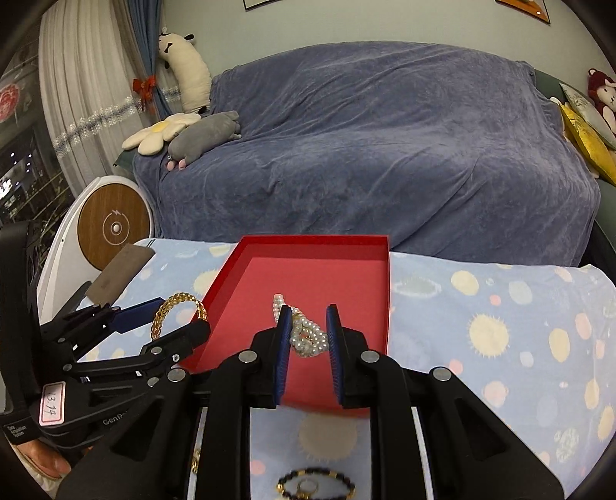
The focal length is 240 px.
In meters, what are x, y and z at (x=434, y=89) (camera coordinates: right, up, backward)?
(0.577, 0.738, -0.786)

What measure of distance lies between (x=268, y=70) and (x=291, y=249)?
51.42 inches

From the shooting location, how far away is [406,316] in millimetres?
276

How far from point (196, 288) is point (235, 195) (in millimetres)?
594

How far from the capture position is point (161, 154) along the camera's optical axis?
3.376 ft

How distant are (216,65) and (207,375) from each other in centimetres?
195.0

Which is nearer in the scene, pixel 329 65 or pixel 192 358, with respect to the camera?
pixel 192 358

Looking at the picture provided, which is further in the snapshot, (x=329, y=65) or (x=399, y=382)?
(x=329, y=65)

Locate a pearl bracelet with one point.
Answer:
[306, 334]

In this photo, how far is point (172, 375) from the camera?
0.064 m

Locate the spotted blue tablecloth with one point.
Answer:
(500, 327)

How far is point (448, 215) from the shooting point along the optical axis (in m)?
0.661

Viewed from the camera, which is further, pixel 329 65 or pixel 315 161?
pixel 329 65

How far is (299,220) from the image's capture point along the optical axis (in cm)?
86.3

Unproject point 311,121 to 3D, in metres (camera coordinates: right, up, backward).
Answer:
(0.015, 0.605, -1.004)

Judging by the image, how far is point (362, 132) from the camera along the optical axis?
85.4 cm

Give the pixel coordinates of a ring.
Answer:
(313, 482)

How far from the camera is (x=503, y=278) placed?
0.909ft

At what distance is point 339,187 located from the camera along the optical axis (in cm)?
75.2

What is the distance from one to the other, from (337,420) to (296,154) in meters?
0.823
